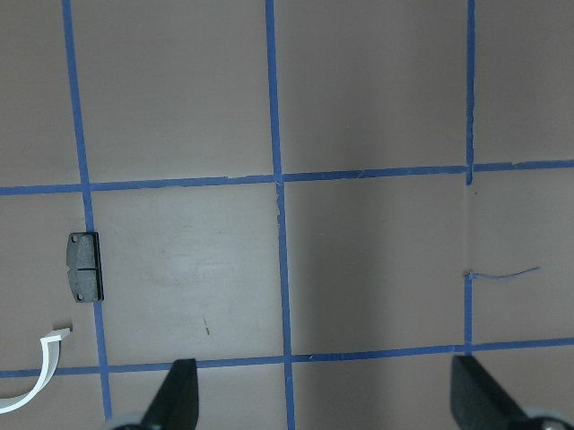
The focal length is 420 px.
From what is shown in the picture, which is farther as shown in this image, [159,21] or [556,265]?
[556,265]

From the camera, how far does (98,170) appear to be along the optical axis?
0.51 m

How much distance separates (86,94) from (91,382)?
37.0 centimetres

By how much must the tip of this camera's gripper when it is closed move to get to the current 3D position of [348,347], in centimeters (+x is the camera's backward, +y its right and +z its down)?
(-39.1, 6.6, 11.6)

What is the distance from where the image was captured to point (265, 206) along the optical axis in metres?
0.53

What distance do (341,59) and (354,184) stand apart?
6.03 inches

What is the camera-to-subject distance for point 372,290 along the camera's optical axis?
1.782ft

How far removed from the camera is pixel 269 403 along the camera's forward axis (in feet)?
1.83

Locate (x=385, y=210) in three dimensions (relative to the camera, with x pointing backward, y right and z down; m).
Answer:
(-0.531, 0.122, -0.007)

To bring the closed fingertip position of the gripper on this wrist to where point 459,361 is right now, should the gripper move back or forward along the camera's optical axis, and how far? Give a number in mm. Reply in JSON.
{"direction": "back", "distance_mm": 22}

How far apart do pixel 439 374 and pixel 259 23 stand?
50.7cm

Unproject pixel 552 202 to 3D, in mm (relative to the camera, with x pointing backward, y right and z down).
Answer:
(-537, 340, -18)

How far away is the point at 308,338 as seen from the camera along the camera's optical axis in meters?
0.55

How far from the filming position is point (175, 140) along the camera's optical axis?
1.683ft

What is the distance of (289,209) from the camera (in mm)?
527

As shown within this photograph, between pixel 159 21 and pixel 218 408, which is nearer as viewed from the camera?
pixel 159 21

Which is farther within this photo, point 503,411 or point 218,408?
point 218,408

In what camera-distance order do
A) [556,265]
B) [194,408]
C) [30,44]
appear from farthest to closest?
1. [556,265]
2. [30,44]
3. [194,408]

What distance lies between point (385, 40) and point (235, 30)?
0.597ft

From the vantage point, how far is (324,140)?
0.52 metres

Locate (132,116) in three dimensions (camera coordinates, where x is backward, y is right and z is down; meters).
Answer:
(-0.508, -0.192, -0.123)

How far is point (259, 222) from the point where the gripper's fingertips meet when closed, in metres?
0.38

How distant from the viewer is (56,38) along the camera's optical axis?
0.49m

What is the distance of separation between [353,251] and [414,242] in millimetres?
80

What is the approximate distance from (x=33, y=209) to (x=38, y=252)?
5.5 centimetres

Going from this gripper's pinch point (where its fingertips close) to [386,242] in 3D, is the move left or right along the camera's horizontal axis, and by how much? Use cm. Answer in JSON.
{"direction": "right", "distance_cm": 11.2}

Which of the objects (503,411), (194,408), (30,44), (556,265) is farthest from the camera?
(556,265)
